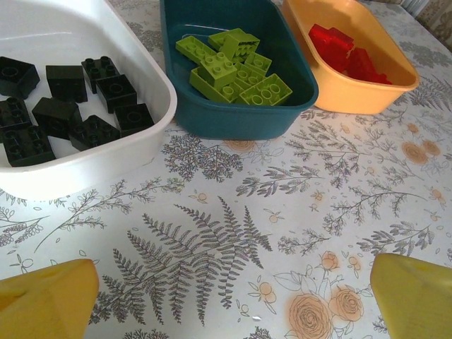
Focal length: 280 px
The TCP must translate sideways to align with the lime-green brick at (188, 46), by 2.2 inches left.
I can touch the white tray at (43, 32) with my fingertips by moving 8.7 inches left, 3.1 inches up and 11.4 inches forward.
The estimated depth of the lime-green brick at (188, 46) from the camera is 14.4 inches.
